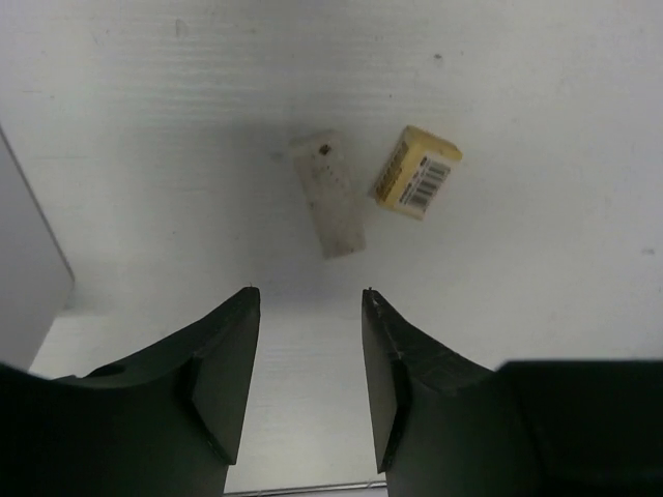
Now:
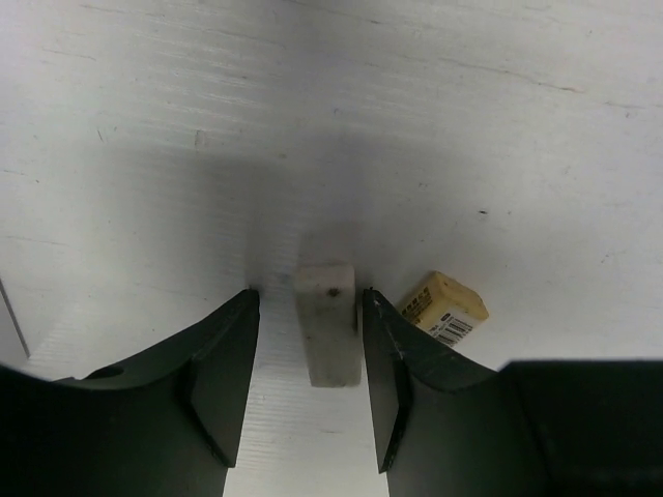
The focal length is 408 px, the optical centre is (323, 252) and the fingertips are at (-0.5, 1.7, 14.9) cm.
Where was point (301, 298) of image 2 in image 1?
[297, 162]
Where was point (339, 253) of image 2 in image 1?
[321, 122]
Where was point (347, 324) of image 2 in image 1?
[343, 183]
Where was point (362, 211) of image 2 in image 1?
[333, 75]
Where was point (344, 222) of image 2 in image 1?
[320, 89]
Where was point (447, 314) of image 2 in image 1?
[424, 158]
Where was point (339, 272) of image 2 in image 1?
[325, 135]
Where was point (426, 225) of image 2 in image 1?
[391, 79]
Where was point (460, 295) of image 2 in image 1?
[434, 142]
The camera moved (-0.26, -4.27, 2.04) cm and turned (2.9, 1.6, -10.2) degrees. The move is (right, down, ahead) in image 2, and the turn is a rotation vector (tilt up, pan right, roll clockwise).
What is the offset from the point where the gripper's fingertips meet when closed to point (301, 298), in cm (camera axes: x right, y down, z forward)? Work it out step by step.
In image 1: (297, 162)
Lens distortion: small
Corrected for the turn = (297, 162) rotated by (-2.9, -1.6, 10.2) degrees = (300, 179)
Shift in y = 179 − 298 = -119 px
Pixels from centre = 179 − 252 = -73 px
Depth = (focal length × move down − pixels from centre × move ahead) ÷ shift = (408 × (-4.27) − (-73) × 2.04) ÷ (-119) = (-1742.16 − (-148.92)) ÷ (-119) = -1593.24 ÷ (-119) = 13.4 cm
Right of the camera = (x − centre x) × depth ÷ focal length = (301 − 323) × 13.4 ÷ 408 = -0.7 cm
Down from the camera = (y − centre y) × depth ÷ focal length = (298 − 252) × 13.4 ÷ 408 = 1.5 cm
From the fingertips = (right, down, depth) − fingertips = (-0.7, 1.5, 13.4) − (-0.5, 1.7, 14.9) = (-0.2, -0.2, -1.5) cm
Would closing now pinch that exact spot? maybe
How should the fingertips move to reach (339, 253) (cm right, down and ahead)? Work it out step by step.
In image 1: (321, 122)
Lens distortion: small
Corrected for the turn = (321, 122) rotated by (-2.9, -1.6, 10.2) degrees = (331, 145)
Shift in y = 145 − 253 = -108 px
Pixels from centre = 145 − 252 = -107 px
Depth = (focal length × move down − pixels from centre × move ahead) ÷ shift = (408 × (-4.27) − (-107) × 2.04) ÷ (-108) = (-1742.16 − (-218.28)) ÷ (-108) = -1523.88 ÷ (-108) = 14.1 cm
Right of the camera = (x − centre x) × depth ÷ focal length = (339 − 323) × 14.1 ÷ 408 = 0.6 cm
Down from the camera = (y − centre y) × depth ÷ focal length = (253 − 252) × 14.1 ÷ 408 = 0.0 cm
From the fingertips = (right, down, depth) − fingertips = (0.6, 0.0, 14.1) − (-0.5, 1.7, 14.9) = (1.1, -1.7, -0.8) cm
Would closing now pinch that exact spot? maybe
